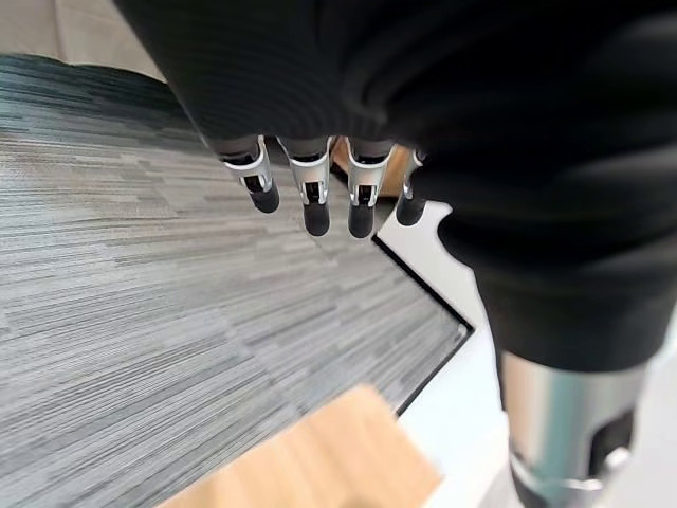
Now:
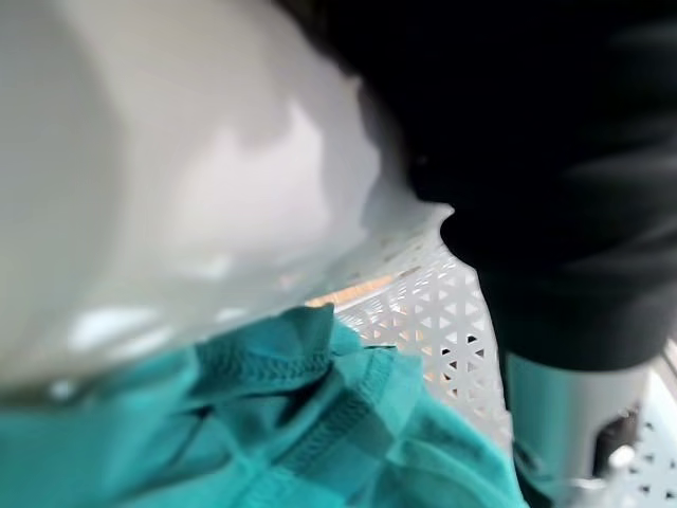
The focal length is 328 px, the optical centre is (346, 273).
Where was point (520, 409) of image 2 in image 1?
on the gripper
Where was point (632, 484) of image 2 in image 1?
out of view
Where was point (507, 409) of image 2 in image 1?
on the gripper
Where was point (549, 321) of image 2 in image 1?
on the gripper
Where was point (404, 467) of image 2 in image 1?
out of view
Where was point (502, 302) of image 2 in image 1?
on the gripper
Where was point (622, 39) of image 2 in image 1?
on the gripper
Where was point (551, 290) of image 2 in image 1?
on the gripper
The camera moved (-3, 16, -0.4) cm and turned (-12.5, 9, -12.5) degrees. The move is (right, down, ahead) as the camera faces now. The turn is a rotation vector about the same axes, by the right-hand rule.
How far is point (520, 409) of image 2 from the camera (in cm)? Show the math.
Same point in image 1: it moves with the camera, so can't triangulate
Depth ≈ 7.8 cm
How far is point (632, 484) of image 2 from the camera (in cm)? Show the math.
Same point in image 1: out of view, so can't triangulate
Depth ≈ 15.8 cm
